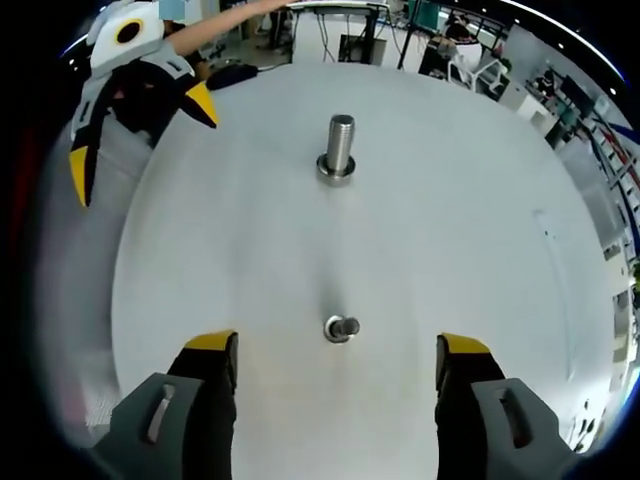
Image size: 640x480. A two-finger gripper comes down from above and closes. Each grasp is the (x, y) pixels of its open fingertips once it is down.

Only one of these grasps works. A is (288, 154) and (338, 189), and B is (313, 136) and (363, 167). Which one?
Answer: B

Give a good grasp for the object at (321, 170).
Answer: [[318, 153], [358, 144]]

